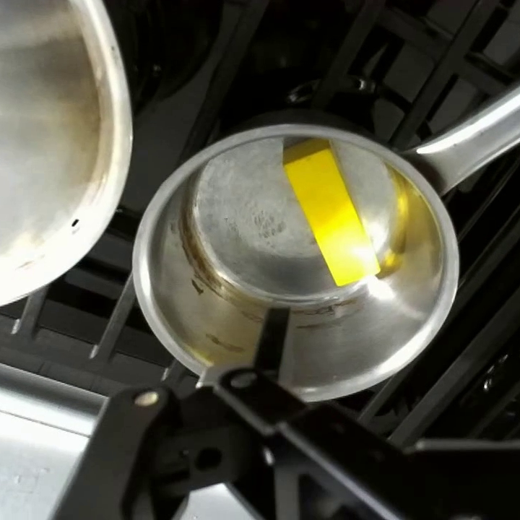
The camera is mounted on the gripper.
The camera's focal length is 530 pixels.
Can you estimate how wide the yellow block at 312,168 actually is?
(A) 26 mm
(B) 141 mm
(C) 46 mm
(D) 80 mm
A
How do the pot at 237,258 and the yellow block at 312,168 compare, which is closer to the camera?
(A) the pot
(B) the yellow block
B
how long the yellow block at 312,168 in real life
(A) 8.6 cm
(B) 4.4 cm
A
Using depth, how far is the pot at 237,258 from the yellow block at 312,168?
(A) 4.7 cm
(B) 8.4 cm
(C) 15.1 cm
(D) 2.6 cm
B
